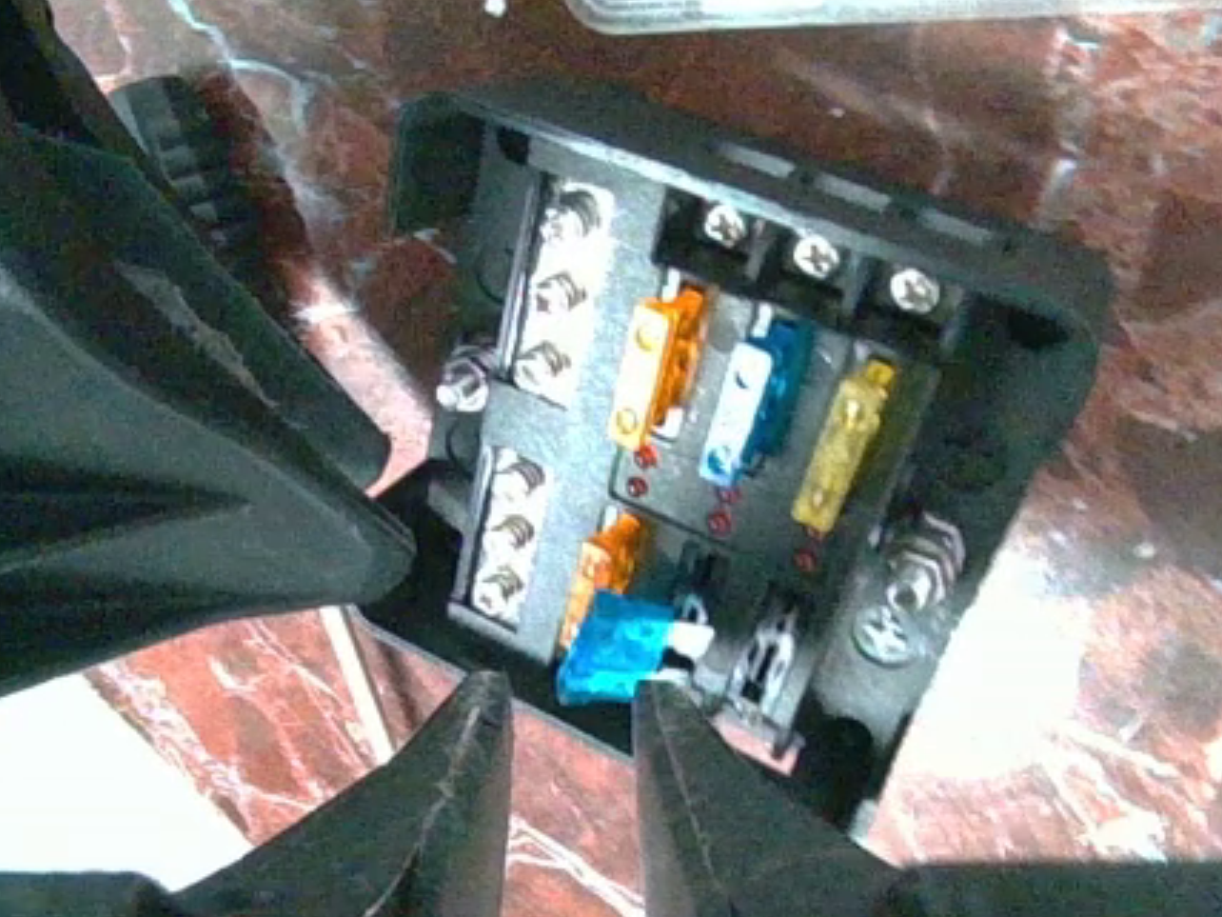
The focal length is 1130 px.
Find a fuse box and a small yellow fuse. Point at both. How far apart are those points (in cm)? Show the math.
Fuse box: pixel (758, 392), depth ≈ 13.3 cm
Small yellow fuse: pixel (860, 398), depth ≈ 12.9 cm
Gap in the image plane ≈ 1.1 cm
Depth gap = 13.3 - 12.9 = 0.4 cm
Total distance = √(gap in the image plane² + depth gap²) = √(1.1² + 0.4²) = 1.2 cm
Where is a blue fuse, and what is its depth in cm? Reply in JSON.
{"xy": [623, 635], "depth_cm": 15.6}
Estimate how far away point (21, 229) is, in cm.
9.8
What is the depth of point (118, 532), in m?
0.132
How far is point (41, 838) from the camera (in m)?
0.335
